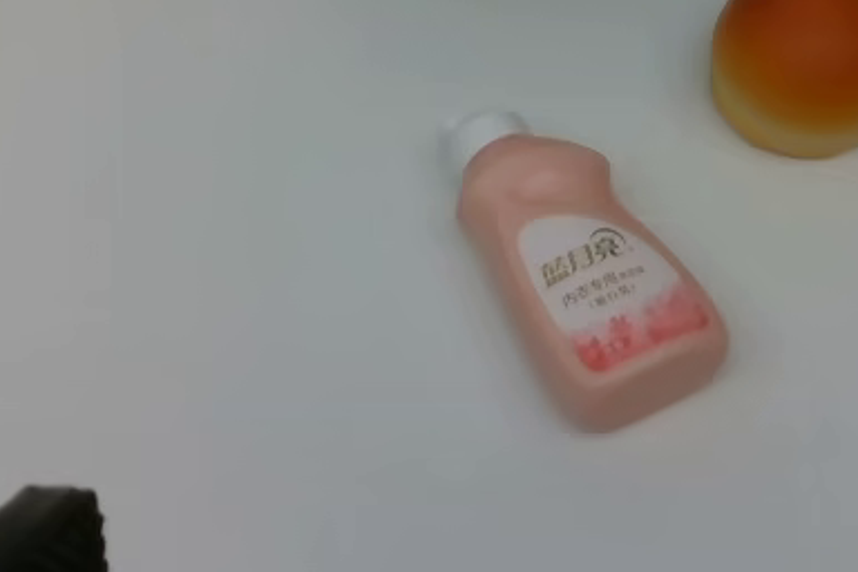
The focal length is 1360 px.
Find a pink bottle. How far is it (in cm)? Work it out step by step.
Pixel: (588, 300)
Edge pixels: (503, 301), (637, 220)
Size in the image = √((637 − 503)² + (301 − 220)²) = 157 px
Real size ≈ 5.0 cm
Distance = focal length × real size ÷ size in the image = 1360 × 5.0 ÷ 157 = 43.3 cm
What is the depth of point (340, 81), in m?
0.497
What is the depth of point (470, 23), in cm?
51.4
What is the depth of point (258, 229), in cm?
45.9
